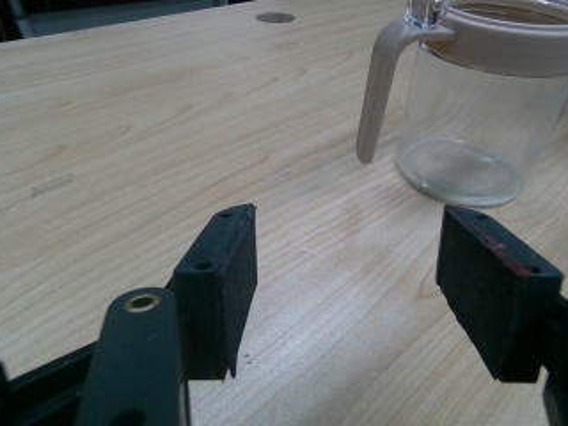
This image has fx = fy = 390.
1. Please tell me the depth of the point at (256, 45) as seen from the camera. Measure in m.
0.406 metres
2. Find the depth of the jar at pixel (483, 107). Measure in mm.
173 millimetres
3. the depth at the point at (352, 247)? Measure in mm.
186 millimetres
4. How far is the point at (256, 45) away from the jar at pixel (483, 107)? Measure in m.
0.292 metres
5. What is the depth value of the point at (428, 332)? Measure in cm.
15.0 centimetres
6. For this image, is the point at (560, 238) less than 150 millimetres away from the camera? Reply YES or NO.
NO
